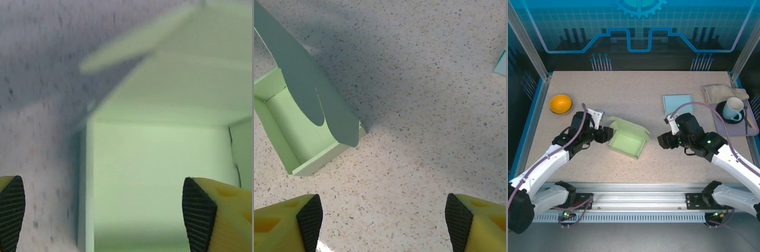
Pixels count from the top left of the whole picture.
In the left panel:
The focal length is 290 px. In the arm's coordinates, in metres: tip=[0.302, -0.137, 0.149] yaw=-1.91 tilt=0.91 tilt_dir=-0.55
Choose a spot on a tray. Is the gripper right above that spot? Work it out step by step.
Tray: at (165, 168)
Going straight down, the gripper lands at: (58, 202)
Offset right in the image ≈ 0.091 m
Offset up in the image ≈ 0.028 m
Image right, in the arm's axes = (cos(yaw), sin(yaw)) = (cos(-1.91), sin(-1.91)) = (-0.333, -0.943)
Image up, in the arm's axes = (-sin(yaw), cos(yaw)) = (0.943, -0.333)
Move = offset right · image right + offset up · image up = 0.091 · (-0.333, -0.943) + 0.028 · (0.943, -0.333) = (-0.004, -0.095) m
Target = tip + move = (0.302, -0.137) + (-0.004, -0.095) = (0.298, -0.232) m
Length of the move = √((-0.004)² + (-0.095)²) = 0.095 m
Lined up (within 0.02 m)? 0.095 ≥ 0.02, so no
